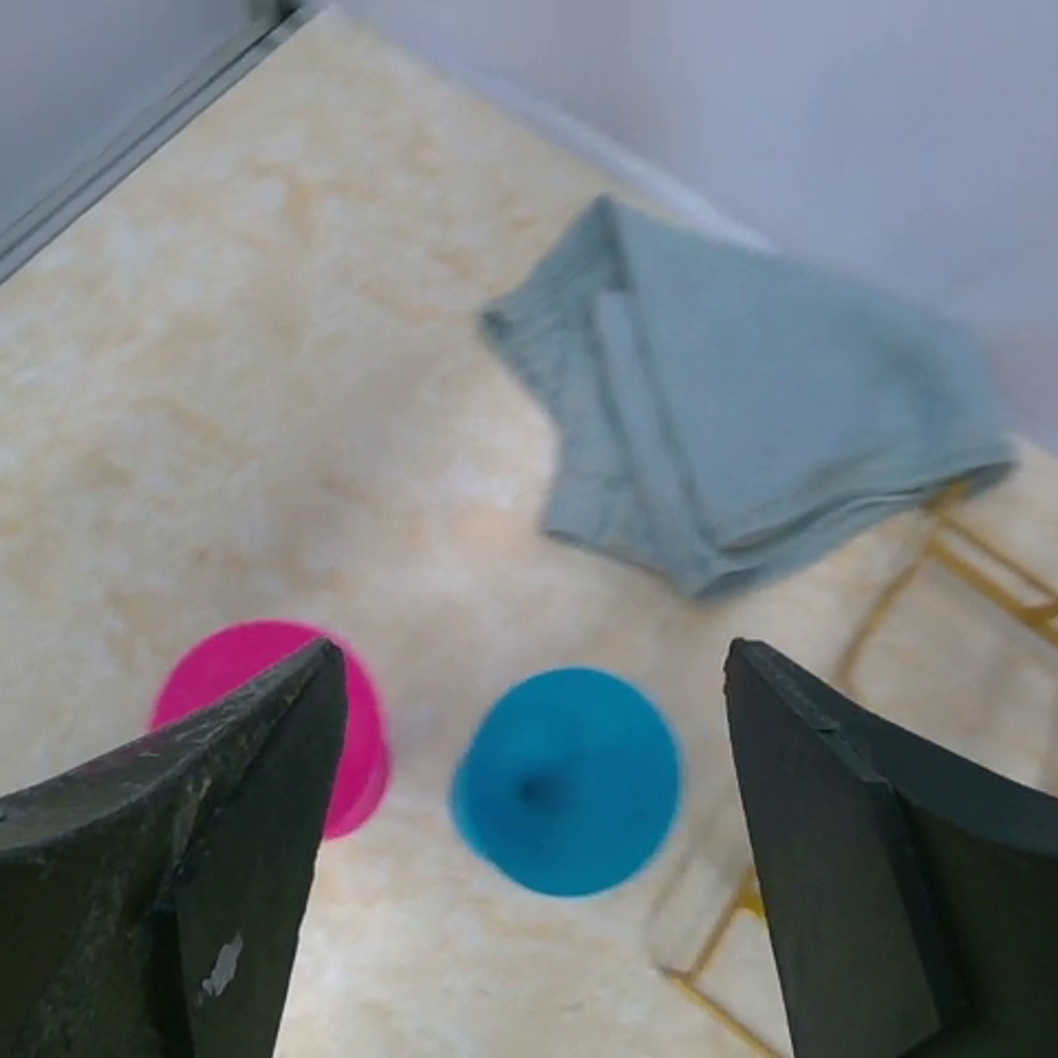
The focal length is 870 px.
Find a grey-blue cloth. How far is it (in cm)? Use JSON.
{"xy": [750, 406], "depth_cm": 53.9}
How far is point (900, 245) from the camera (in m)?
0.565
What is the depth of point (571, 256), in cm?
58.0
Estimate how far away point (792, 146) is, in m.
0.550
